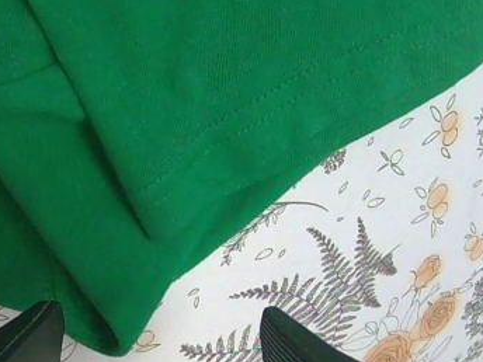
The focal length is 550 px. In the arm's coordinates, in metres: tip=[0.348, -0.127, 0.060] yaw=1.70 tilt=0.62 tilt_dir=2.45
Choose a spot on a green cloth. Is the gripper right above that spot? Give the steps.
Green cloth: pixel (121, 76)
Spot straight below the gripper: (115, 271)
Gap right in the image ~ 0.004 m
Gap up in the image ~ 0.058 m
Image right, in the arm's axes = (cos(yaw), sin(yaw)) = (cos(1.70), sin(1.70)) = (-0.129, 0.992)
Image up, in the arm's axes = (-sin(yaw), cos(yaw)) = (-0.992, -0.129)
Move = gap right * image right + gap up * image up = 0.004 * (-0.129, 0.992) + 0.058 * (-0.992, -0.129) = (-0.058, -0.004) m
Goal = tip + move = (0.348, -0.127) + (-0.058, -0.004) = (0.290, -0.131) m
Length of the move = sqrt((-0.058)**2 + (-0.004)**2) = 0.058 m
Lined up (within 0.02 m)? 0.058 >= 0.02, so no
